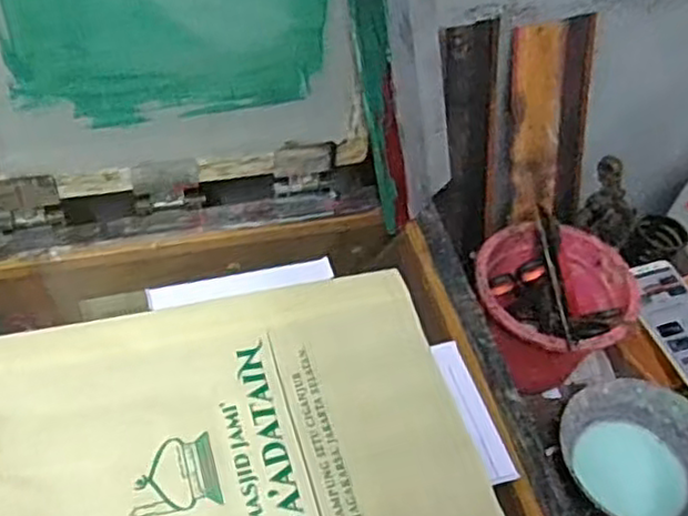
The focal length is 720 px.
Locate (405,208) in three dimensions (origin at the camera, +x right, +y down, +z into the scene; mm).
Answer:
(55, -44, 693)

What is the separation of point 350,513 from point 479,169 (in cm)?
44.1

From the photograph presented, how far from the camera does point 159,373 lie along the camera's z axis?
56.4 cm

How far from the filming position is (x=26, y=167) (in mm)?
609

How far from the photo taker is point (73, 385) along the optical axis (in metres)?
0.54

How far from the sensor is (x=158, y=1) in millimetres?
557

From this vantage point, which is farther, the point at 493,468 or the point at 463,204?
the point at 463,204

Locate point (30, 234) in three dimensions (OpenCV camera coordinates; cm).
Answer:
(-28.3, -1.9, 63.8)

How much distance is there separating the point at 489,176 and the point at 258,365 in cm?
37.5

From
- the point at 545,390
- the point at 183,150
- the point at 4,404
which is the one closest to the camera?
the point at 4,404

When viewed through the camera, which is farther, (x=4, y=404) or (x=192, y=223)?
(x=192, y=223)

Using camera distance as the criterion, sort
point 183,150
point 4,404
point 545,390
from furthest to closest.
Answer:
point 545,390
point 183,150
point 4,404

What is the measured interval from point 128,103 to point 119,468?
297 mm

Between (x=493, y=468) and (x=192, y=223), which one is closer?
(x=493, y=468)

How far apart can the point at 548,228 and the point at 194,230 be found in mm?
345

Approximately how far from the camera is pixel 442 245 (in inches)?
27.24

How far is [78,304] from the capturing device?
0.71 meters

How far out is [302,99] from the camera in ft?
2.13

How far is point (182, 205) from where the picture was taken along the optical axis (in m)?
0.68

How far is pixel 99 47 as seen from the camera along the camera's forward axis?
56.6cm

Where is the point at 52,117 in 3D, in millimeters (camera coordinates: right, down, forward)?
(-239, -113, 591)

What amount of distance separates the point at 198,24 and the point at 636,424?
55.7 centimetres

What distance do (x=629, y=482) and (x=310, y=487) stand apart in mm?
340
